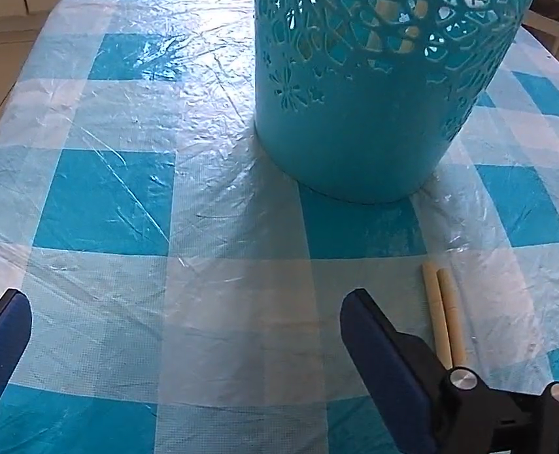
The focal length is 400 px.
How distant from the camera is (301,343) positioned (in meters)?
0.139

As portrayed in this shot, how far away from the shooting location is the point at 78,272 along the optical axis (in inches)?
5.33

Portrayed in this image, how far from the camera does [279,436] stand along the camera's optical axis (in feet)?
0.387

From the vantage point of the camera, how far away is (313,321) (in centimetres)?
14.4

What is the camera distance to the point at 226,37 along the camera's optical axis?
0.242m

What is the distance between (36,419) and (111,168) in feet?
0.367

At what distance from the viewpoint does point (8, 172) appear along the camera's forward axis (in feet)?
0.500

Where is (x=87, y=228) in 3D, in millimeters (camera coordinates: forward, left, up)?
(147, 75, -2)

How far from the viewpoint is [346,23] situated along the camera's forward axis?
0.366 feet

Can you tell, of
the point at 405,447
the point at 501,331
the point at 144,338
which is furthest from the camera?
the point at 501,331

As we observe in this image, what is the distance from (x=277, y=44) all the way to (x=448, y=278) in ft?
0.383

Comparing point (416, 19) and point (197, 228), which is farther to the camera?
point (197, 228)

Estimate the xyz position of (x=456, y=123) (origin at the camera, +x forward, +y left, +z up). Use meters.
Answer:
(0.151, -0.075, 0.039)

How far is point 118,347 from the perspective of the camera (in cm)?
12.4

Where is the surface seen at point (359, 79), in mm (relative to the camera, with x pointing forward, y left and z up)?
(126, -28, 48)

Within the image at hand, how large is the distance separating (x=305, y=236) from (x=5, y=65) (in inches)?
42.35

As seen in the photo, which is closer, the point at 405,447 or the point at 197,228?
the point at 405,447

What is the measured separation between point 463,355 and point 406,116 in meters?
0.092

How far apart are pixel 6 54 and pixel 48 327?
112.1 centimetres

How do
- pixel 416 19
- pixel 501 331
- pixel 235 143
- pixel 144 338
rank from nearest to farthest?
1. pixel 416 19
2. pixel 144 338
3. pixel 501 331
4. pixel 235 143

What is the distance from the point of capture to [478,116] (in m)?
0.241

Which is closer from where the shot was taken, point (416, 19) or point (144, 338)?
point (416, 19)

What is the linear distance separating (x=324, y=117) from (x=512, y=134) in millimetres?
173
